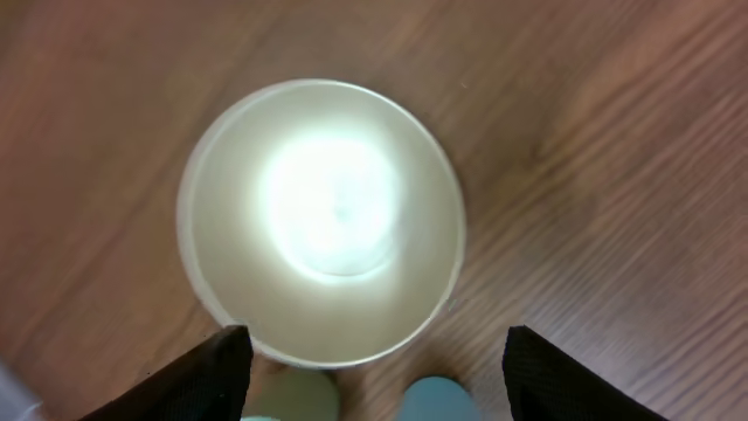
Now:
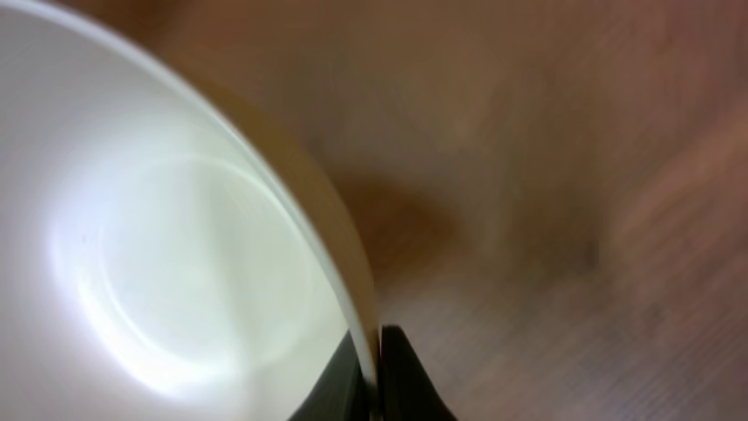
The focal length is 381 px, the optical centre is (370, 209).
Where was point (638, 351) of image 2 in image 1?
[572, 230]
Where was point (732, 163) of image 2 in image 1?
[670, 36]
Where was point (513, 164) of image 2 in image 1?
[455, 46]
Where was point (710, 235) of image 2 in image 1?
[643, 113]
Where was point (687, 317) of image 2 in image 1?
[618, 195]
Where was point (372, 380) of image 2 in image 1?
on the gripper
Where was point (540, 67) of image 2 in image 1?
out of view
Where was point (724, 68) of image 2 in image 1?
out of view
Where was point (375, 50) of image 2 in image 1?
out of view
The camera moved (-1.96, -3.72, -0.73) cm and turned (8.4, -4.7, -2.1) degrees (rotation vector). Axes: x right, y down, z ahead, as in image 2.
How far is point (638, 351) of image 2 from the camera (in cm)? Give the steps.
In image 1: (572, 230)
Lens distortion: small
With the camera's turn undone = (572, 230) rotated by (-8.4, 4.7, 2.1) degrees = (617, 298)
Parallax in y = 298 - 351 = -53 px
Pixels from centre = 298 - 209 = 89 px
Depth = (focal length × move down - pixels from centre × move ahead) / parallax = (381 × (-3.72) - 89 × (-0.73)) / (-53) = (-1417.32 - (-64.97)) / (-53) = -1352.35 / (-53) = 25.5 cm
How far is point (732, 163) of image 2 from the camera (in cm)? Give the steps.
In image 1: (670, 36)
Lens distortion: small
With the camera's turn undone = (670, 36) rotated by (-8.4, 4.7, 2.1) degrees = (711, 102)
Parallax in y = 102 - 163 = -61 px
Pixels from centre = 102 - 209 = -107 px
Depth = (focal length × move down - pixels from centre × move ahead) / parallax = (381 × (-3.72) - (-107) × (-0.73)) / (-61) = (-1417.32 - 78.11) / (-61) = -1495.43 / (-61) = 24.5 cm
